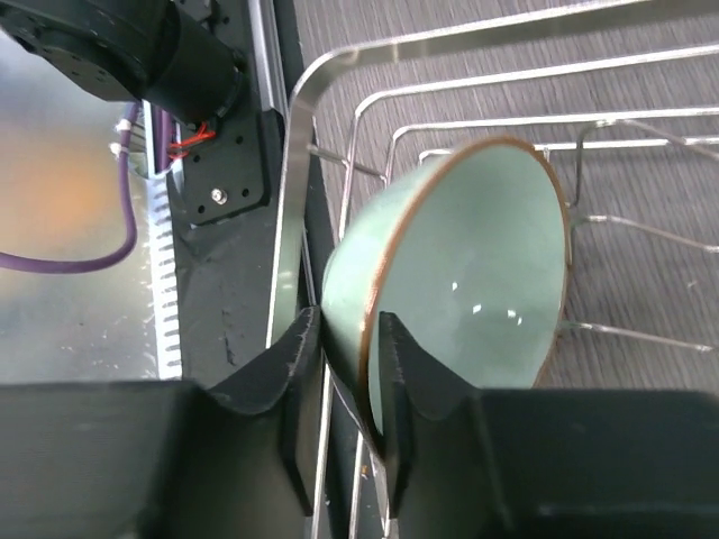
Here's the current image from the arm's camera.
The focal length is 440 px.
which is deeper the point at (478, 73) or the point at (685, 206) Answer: point at (478, 73)
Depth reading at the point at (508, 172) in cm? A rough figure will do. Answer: 16
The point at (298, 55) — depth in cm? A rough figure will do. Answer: 31
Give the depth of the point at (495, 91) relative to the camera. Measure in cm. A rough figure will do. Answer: 24
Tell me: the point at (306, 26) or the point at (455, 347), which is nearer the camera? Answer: point at (455, 347)
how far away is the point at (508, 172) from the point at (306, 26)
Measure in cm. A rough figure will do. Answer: 22
